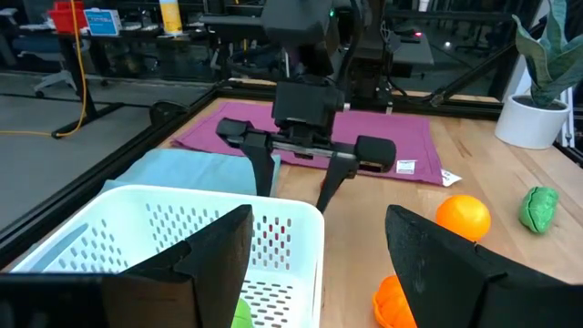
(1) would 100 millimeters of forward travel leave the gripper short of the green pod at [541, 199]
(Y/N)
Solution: Y
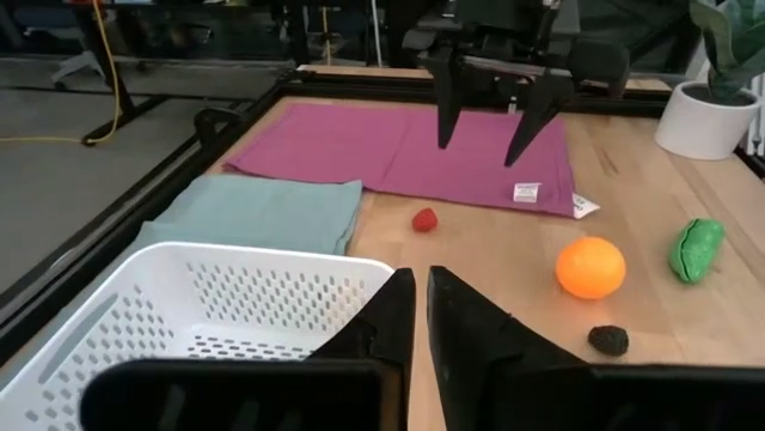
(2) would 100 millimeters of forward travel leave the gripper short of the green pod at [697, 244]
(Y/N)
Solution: Y
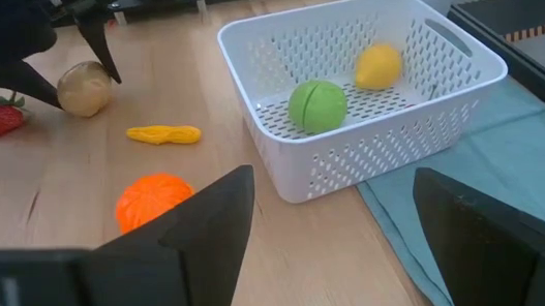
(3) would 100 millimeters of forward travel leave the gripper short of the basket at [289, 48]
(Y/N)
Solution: Y
